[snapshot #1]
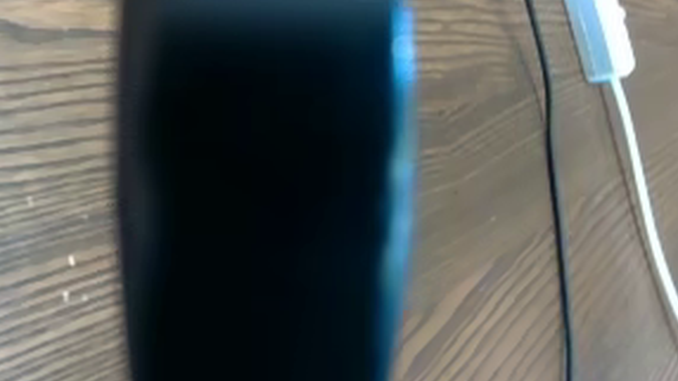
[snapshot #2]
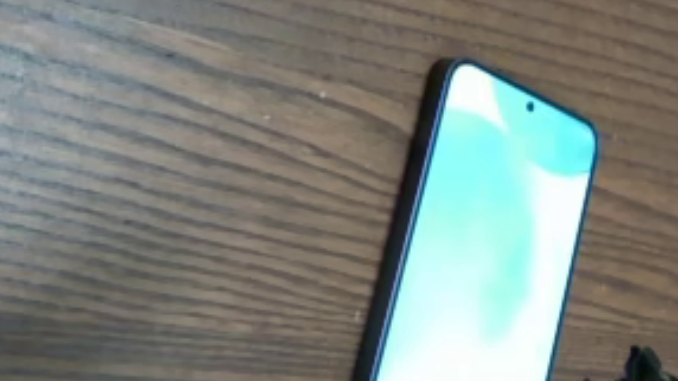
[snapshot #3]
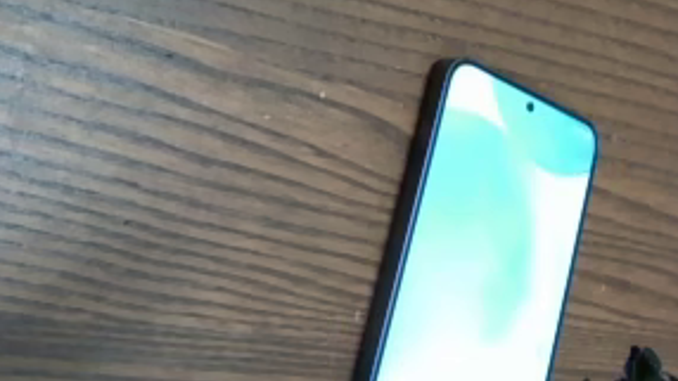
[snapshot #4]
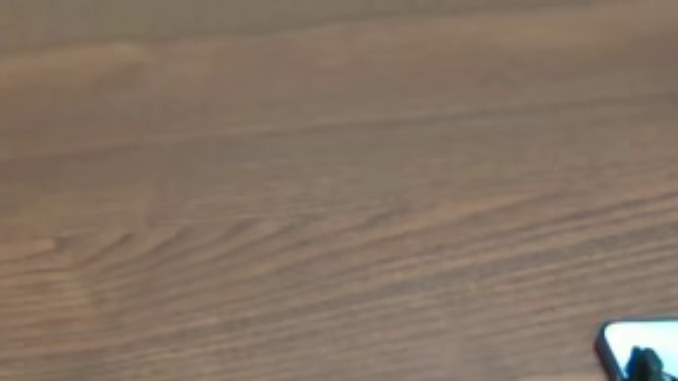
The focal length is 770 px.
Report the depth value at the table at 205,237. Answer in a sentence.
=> The picture puts the table at 205,237 at a depth of 0.389 m.
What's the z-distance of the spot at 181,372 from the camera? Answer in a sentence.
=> From the look of it, the spot at 181,372 is 0.317 m from the camera.
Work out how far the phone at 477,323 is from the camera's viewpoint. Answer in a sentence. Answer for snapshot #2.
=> The range from the camera to the phone at 477,323 is 0.246 m.
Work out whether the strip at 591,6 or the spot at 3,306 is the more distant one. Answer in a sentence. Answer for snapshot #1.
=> Of the strip at 591,6 and the spot at 3,306, the camera is farther from the strip at 591,6.
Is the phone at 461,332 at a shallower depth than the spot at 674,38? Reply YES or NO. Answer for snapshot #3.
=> YES
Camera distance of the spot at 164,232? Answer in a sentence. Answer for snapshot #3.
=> The z-distance from the camera to the spot at 164,232 is 0.189 m.
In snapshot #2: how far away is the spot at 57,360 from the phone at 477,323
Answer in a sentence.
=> In the real scene, the phone at 477,323 and the spot at 57,360 are separated by 0.128 m, point to point.
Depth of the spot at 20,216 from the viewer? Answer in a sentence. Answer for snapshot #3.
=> The z-distance from the camera to the spot at 20,216 is 0.167 m.
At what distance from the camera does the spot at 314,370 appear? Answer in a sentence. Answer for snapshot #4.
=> Looking through the camera, the spot at 314,370 is about 0.319 m away.
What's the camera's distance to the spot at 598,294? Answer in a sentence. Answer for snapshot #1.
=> From the lens, the spot at 598,294 is about 0.567 m away.
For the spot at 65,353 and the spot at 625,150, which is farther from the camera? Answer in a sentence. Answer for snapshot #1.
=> Between the spot at 65,353 and the spot at 625,150, the one lying at greater depth is the spot at 625,150.
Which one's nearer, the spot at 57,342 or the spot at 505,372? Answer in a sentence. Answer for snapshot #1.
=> Of the spot at 57,342 and the spot at 505,372, nearest the camera position is the spot at 57,342.
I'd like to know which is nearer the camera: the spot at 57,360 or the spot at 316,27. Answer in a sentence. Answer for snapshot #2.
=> Of the spot at 57,360 and the spot at 316,27, nearest the camera position is the spot at 57,360.
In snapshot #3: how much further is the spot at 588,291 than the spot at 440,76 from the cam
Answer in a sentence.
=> The camera's distance to the spot at 588,291 is greater than its distance to the spot at 440,76 by 0.056 m.
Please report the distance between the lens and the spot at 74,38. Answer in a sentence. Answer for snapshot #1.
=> The camera depth at the spot at 74,38 is 0.242 m.
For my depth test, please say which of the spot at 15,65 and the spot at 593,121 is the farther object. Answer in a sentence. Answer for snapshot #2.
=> Comparing the spot at 15,65 with the spot at 593,121, the object at greater depth is the spot at 593,121.
